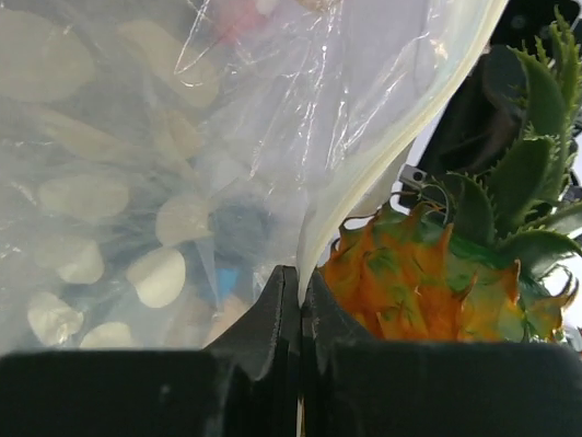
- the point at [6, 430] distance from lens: 3.1 cm.
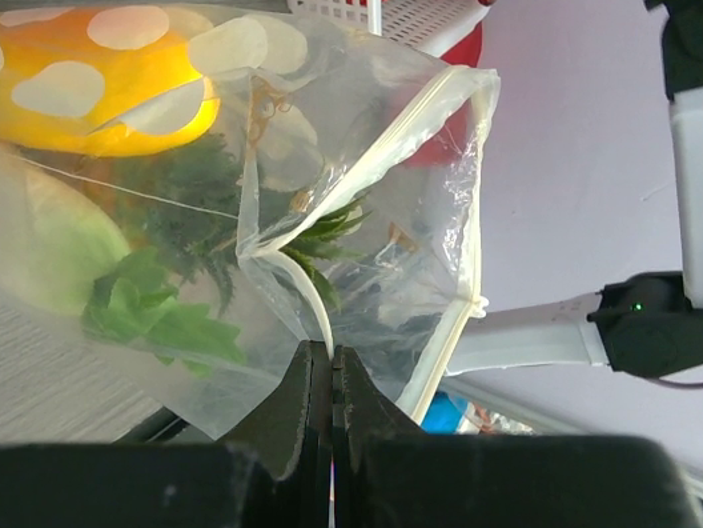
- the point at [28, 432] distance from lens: 33.2 cm.
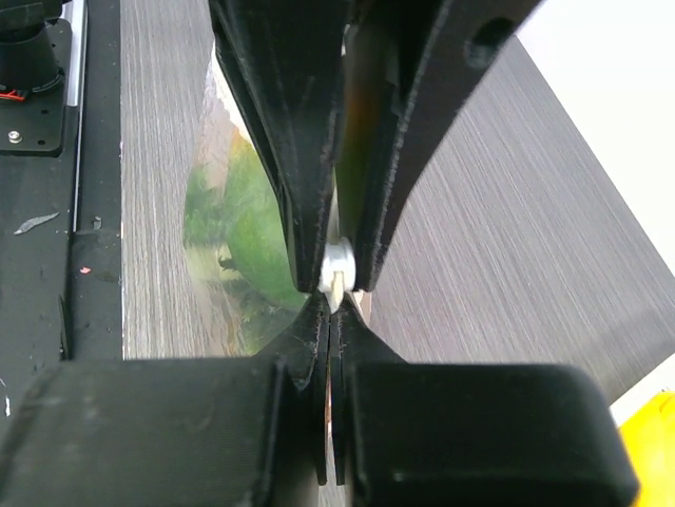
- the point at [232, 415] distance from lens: 3.2 cm.
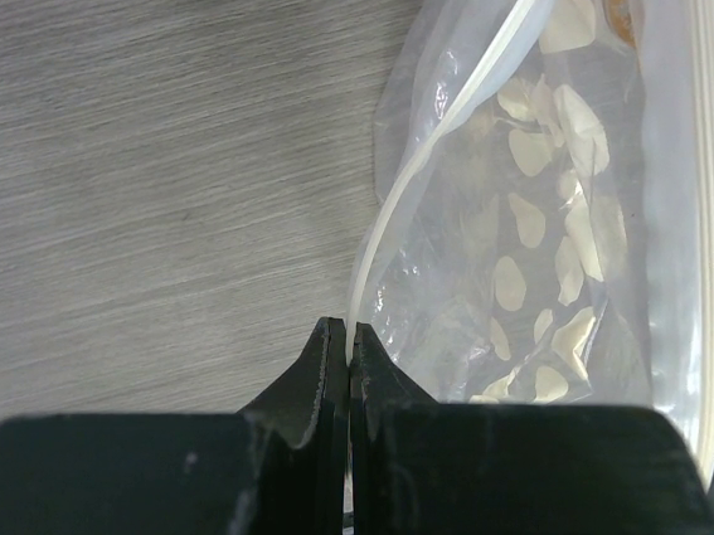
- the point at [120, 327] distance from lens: 32.6 cm.
